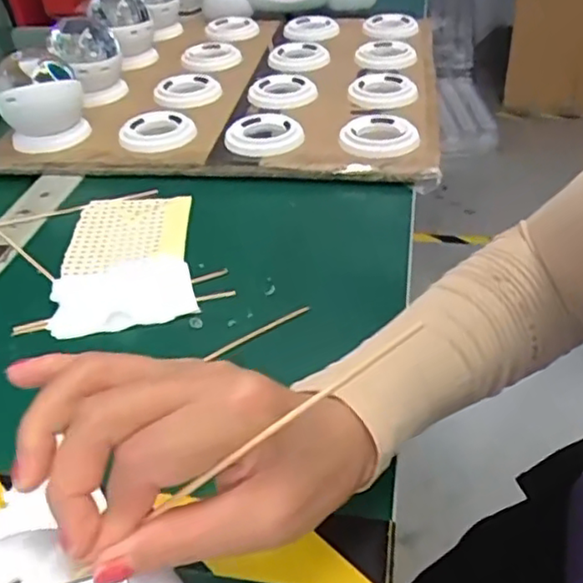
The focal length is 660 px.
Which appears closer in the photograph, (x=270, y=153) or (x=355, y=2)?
(x=270, y=153)

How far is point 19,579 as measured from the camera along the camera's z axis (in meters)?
0.214

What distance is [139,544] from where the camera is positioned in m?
0.210

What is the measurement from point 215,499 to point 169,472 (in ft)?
0.071

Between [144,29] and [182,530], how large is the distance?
76.1 centimetres

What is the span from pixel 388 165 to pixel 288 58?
0.952ft

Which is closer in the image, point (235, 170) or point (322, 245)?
point (322, 245)

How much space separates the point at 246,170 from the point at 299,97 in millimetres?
159

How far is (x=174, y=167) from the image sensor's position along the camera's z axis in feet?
1.988

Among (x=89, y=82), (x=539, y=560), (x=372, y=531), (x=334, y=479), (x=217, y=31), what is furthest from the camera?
(x=217, y=31)

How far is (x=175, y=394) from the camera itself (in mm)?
218

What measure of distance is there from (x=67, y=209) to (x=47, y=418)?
393mm

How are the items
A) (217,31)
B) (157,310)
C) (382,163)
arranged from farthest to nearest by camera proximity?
(217,31), (382,163), (157,310)

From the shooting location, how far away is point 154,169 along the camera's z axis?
606mm

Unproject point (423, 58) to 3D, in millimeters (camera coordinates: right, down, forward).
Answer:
(157, -277, 782)

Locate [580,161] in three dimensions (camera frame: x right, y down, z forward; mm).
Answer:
(1178, -530, 2661)

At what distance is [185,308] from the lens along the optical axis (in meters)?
0.446

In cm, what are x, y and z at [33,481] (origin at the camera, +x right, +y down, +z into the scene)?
(-8.3, 6.1, 21.5)

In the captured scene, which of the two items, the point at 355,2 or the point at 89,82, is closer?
the point at 89,82

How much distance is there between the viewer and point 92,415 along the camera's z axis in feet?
0.690

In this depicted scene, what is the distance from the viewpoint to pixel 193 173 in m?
0.601

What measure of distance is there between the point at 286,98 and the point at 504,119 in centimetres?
215.8

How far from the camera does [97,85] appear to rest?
0.732 m
